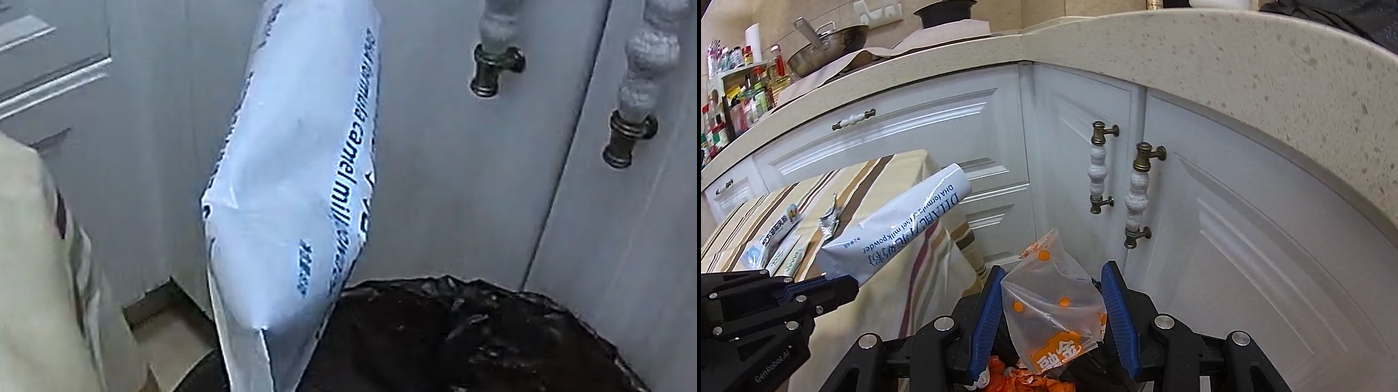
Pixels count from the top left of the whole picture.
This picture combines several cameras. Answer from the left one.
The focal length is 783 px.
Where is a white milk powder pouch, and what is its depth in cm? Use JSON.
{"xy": [300, 175], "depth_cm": 13.2}
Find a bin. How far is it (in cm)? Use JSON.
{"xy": [514, 364], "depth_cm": 43.3}
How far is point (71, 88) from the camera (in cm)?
65.9
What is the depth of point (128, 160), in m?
0.75
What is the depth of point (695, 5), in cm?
27.4
